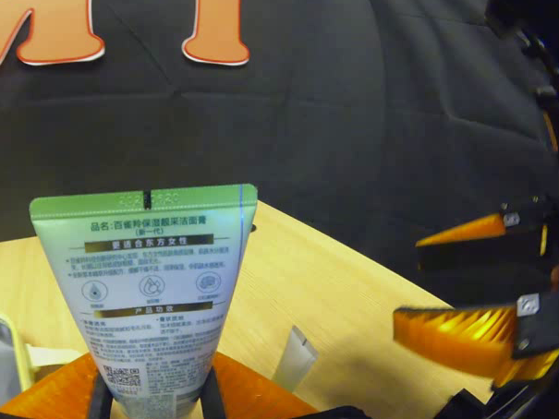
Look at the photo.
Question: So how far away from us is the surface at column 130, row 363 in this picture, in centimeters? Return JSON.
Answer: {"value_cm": 7.3}

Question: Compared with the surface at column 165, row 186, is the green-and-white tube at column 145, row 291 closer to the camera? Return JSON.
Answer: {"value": true}

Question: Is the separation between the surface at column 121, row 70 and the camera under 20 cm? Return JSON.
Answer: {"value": false}

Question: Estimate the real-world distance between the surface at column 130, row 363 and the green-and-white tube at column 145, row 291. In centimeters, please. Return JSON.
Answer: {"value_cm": 3.6}

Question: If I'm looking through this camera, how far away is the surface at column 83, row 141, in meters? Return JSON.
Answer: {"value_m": 0.464}

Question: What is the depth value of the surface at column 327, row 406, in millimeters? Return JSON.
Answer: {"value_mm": 263}

